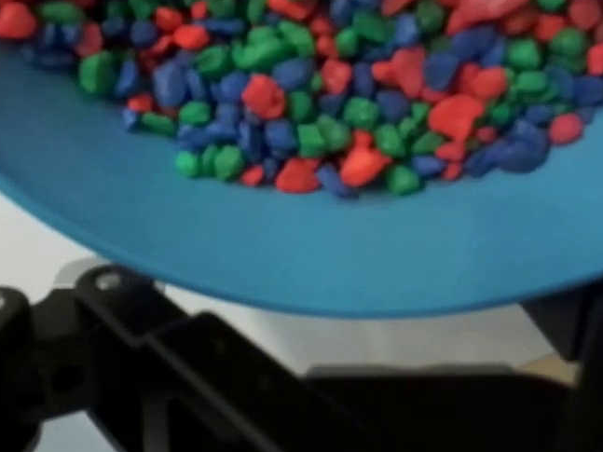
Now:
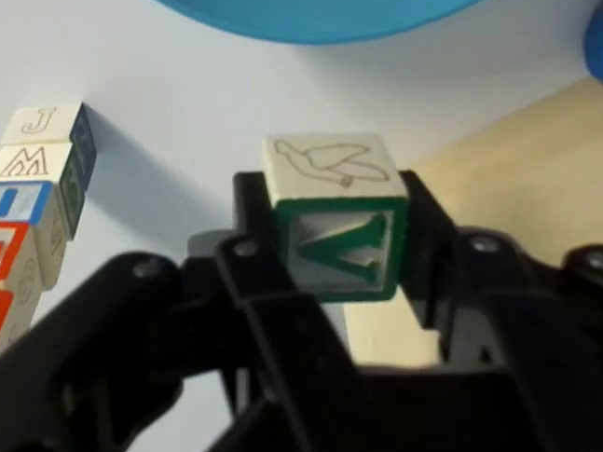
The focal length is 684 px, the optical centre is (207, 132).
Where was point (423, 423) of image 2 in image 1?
on the gripper
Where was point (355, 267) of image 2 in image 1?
moved
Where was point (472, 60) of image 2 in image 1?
hidden
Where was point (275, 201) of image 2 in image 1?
moved
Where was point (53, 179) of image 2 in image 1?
out of view
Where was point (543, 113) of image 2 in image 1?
out of view
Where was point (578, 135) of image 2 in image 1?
out of view
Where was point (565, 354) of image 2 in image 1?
on the gripper
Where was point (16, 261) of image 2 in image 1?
out of view
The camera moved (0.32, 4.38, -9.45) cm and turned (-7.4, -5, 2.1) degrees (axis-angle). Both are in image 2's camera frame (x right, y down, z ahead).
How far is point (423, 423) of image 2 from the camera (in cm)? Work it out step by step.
Match in image 1: it moves with the camera, so can't triangulate
Estimated depth ≈ 8.7 cm
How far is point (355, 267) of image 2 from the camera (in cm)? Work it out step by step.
Match in image 1: it moved, so can't triangulate
Estimated depth ≈ 15.4 cm
